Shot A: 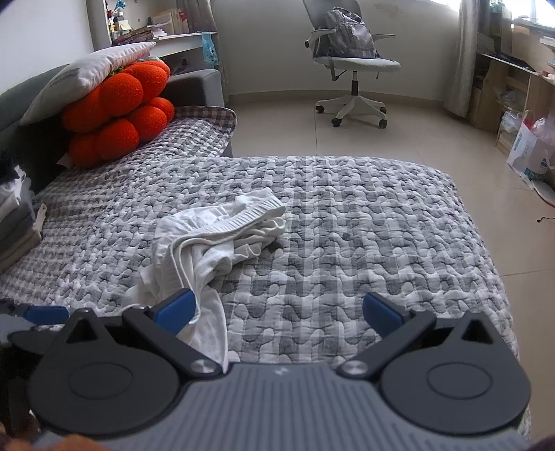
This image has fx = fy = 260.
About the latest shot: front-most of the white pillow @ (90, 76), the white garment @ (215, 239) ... white garment
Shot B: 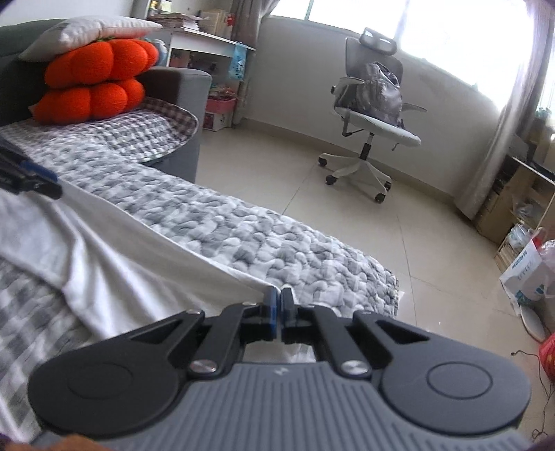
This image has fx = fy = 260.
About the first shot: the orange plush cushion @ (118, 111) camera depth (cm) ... 56
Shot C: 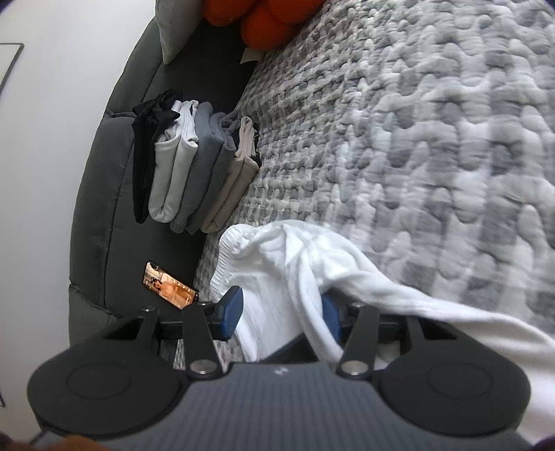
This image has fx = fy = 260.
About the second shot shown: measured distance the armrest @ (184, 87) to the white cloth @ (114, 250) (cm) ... 72
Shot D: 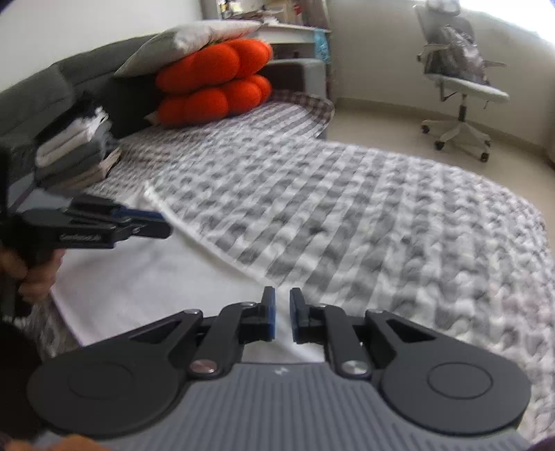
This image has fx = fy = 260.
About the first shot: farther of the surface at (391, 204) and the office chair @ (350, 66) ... office chair @ (350, 66)
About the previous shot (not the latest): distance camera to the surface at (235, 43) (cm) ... 57
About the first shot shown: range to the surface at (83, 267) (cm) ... 30
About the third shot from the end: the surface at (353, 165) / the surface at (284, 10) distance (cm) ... 155
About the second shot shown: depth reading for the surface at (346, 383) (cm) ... 5
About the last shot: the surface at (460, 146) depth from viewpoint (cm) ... 138
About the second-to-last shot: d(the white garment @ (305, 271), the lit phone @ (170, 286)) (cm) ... 54
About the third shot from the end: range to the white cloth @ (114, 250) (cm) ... 17
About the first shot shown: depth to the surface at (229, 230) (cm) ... 28
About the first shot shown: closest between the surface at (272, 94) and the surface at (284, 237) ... surface at (284, 237)
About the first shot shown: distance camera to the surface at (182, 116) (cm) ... 81
